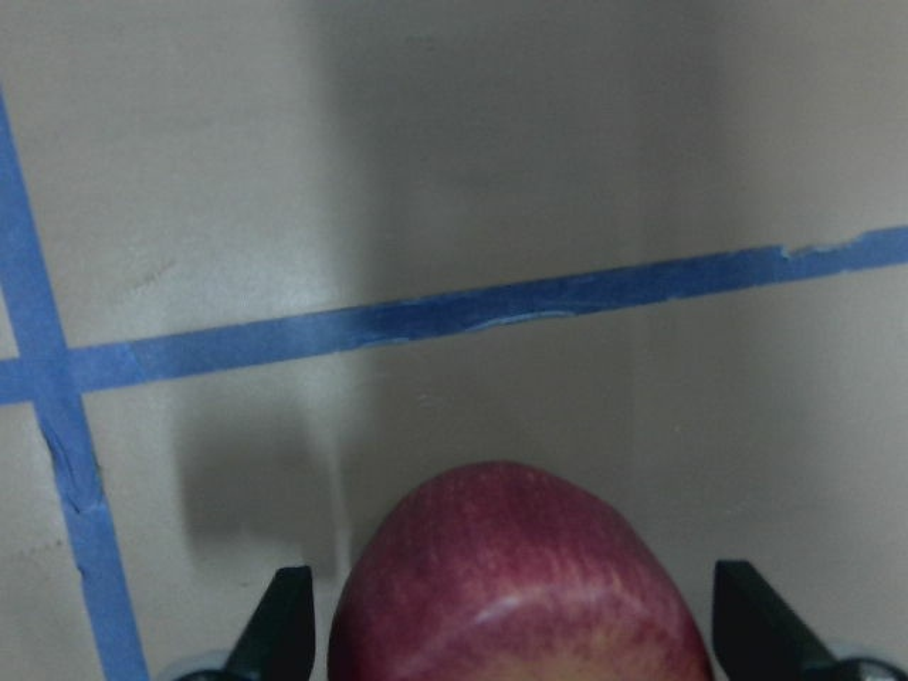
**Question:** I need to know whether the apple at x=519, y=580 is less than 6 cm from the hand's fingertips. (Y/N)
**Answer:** Y

